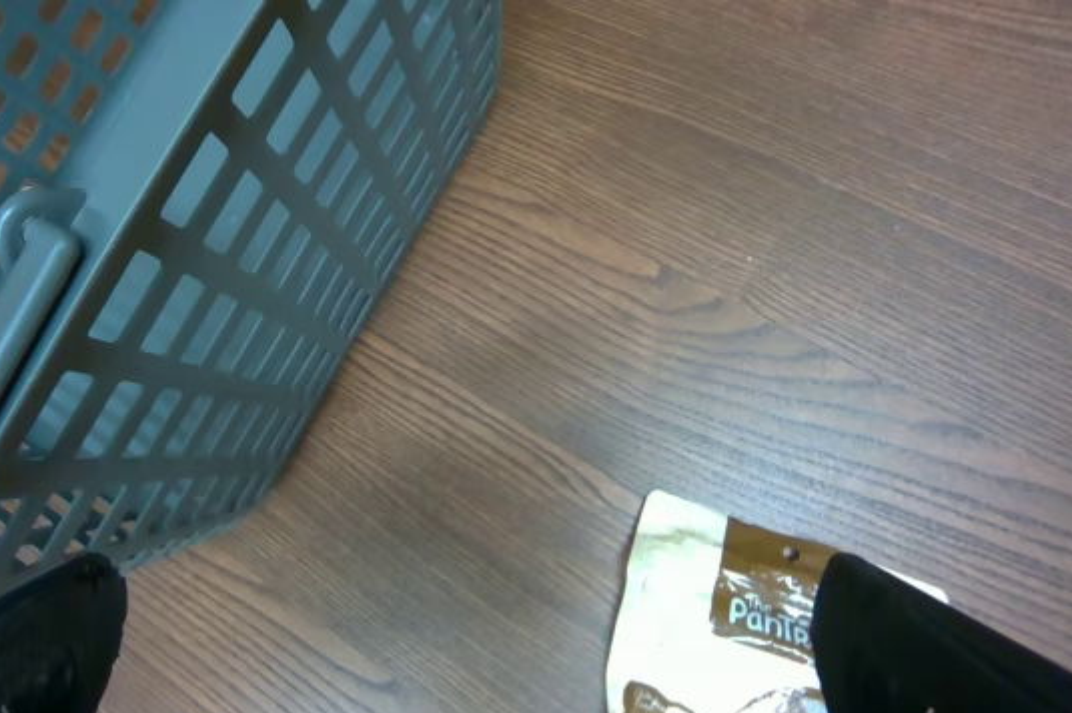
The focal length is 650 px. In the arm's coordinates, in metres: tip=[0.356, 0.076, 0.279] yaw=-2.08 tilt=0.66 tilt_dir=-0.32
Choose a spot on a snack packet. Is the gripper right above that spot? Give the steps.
Snack packet: at (710, 661)
Spot straight below the gripper: (523, 517)
Error right in the image: about 0.092 m
Error up in the image: about -0.069 m
Image right, in the arm's axes = (cos(yaw), sin(yaw)) = (cos(-2.08), sin(-2.08)) = (-0.487, -0.873)
Image up, in the arm's axes = (-sin(yaw), cos(yaw)) = (0.873, -0.487)
Move = error right * image right + error up * image up = 0.092 * (-0.487, -0.873) + (-0.069) * (0.873, -0.487) = (-0.105, -0.047) m
Goal = tip + move = (0.356, 0.076) + (-0.105, -0.047) = (0.251, 0.029) m
Distance to move = sqrt((-0.105)^2 + (-0.047)^2) = 0.115 m
Lined up (within 0.02 m)? 0.115 >= 0.02, so no
